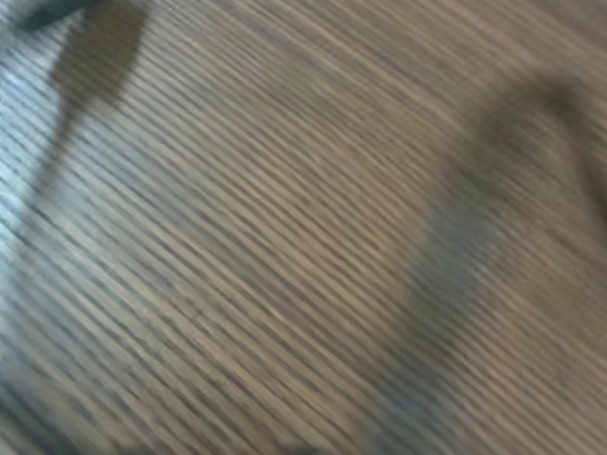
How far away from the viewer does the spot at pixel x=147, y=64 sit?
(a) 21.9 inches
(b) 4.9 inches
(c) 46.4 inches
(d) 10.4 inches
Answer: b
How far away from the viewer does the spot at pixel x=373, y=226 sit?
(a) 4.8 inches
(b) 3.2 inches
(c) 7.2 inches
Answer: a
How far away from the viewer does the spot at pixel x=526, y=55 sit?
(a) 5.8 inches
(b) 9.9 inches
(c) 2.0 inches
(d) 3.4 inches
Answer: a
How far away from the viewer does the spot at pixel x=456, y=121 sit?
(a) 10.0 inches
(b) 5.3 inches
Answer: b
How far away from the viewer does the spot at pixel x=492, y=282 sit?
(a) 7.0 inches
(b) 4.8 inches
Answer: b
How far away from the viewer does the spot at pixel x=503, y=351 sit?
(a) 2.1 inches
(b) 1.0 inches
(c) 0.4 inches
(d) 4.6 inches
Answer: d
